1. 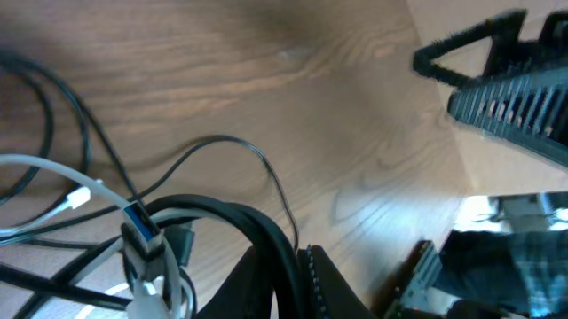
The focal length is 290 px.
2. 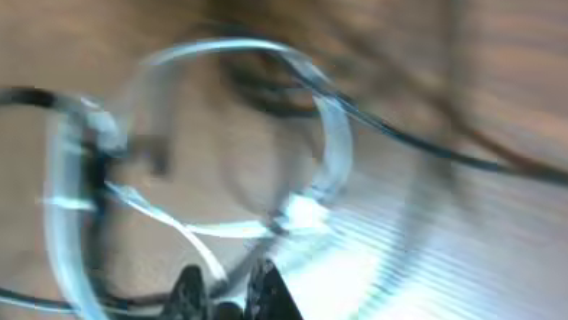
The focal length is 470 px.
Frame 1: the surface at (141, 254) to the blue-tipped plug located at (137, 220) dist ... 17 millimetres
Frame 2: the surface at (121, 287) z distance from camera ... 349 millimetres
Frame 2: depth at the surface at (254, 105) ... 294 millimetres
